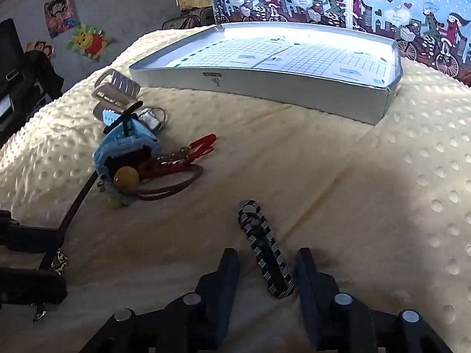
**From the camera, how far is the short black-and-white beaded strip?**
0.12m

